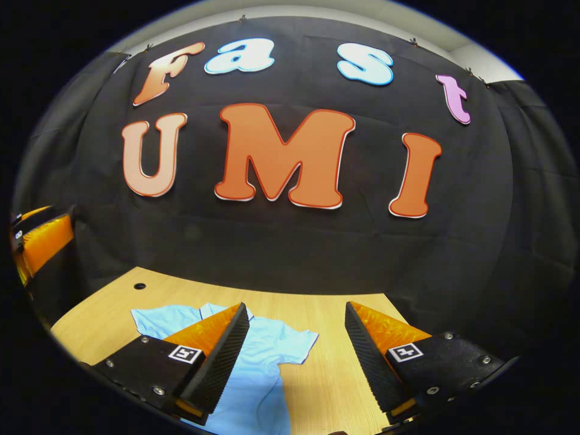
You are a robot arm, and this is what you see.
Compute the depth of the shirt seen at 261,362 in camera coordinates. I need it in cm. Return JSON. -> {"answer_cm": 30.4}
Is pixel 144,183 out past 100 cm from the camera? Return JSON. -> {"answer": false}
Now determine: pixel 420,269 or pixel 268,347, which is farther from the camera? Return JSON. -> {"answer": "pixel 420,269"}
